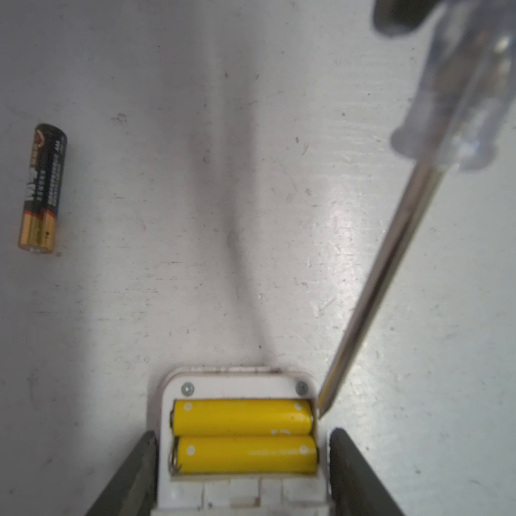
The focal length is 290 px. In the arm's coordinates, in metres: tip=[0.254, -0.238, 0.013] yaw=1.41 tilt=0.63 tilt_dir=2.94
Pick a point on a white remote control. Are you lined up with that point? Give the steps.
White remote control: pixel (242, 381)
Where the gripper would land if lowered vertically: (233, 449)
Gap right in the image ≈ 0.003 m
Gap up in the image ≈ 0.021 m
Image right, in the arm's axes = (cos(yaw), sin(yaw)) = (cos(1.41), sin(1.41)) = (0.160, 0.987)
Image up, in the arm's axes = (-sin(yaw), cos(yaw)) = (-0.987, 0.160)
Move = gap right × image right + gap up × image up = 0.003 × (0.160, 0.987) + 0.021 × (-0.987, 0.160) = (-0.020, 0.006) m
New position = tip + move = (0.254, -0.238) + (-0.020, 0.006) = (0.234, -0.232) m
Length of the move = √((-0.020)² + 0.006²) = 0.021 m
Lined up (within 0.02 m)? 0.021 ≥ 0.02, so no
